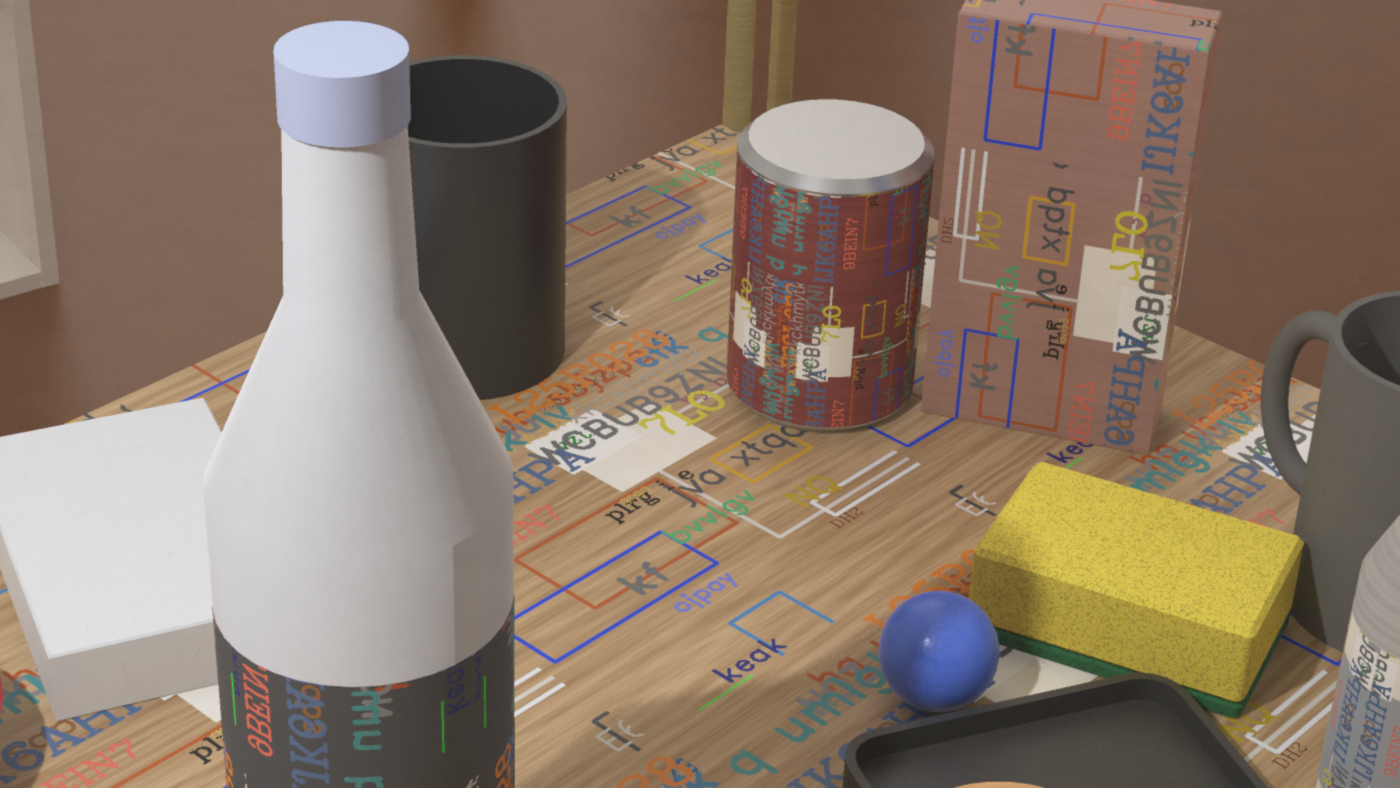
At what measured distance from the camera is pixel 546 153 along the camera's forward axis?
987mm

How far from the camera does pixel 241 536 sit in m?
0.624

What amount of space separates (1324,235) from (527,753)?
219.3cm

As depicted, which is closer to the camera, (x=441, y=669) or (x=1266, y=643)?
(x=441, y=669)

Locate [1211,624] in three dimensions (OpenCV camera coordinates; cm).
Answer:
(16.7, 7.5, 86.0)

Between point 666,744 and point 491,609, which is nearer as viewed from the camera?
point 491,609

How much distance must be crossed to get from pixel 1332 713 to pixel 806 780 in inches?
6.52

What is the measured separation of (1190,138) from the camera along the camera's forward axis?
93.6cm

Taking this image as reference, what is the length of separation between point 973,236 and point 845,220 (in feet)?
0.177

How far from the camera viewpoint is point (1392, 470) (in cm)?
86.5

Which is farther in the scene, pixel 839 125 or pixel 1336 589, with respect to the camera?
pixel 839 125

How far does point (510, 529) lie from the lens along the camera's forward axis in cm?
65.1

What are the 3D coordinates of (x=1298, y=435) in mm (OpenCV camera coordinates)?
(233, 16, 1024)

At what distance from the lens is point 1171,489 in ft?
3.246

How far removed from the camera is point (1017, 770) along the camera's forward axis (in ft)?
2.770

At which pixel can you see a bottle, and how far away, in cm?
(358,476), 61.4 cm

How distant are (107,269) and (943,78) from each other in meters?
1.054

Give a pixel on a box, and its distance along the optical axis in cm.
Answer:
(1066, 214), 96.6 cm

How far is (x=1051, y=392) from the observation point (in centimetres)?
100.6
